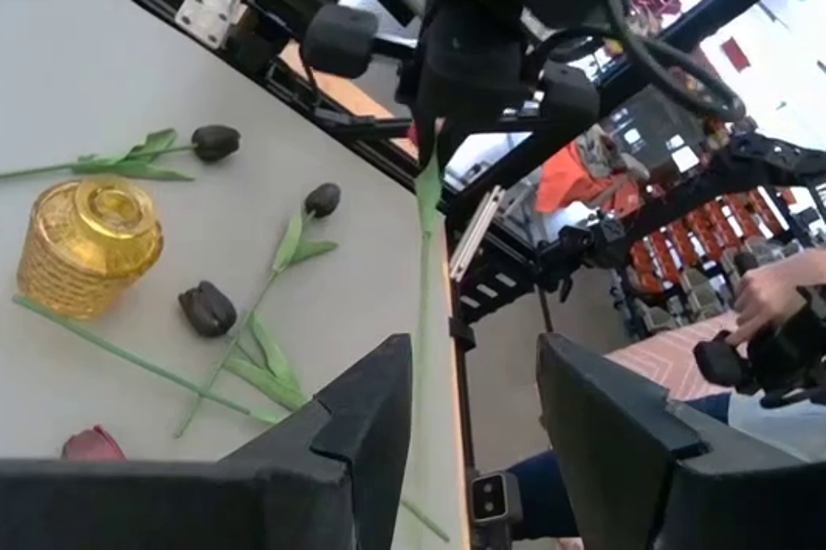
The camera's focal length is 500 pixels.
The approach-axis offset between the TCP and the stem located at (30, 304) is 20.1cm.
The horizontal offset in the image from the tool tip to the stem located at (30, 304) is 27.1cm left.
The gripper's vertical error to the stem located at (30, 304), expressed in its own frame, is 7.3cm down.
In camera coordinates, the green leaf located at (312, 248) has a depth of 53.5cm.
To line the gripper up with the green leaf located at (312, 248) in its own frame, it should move 13.5cm left and 10.0cm down.
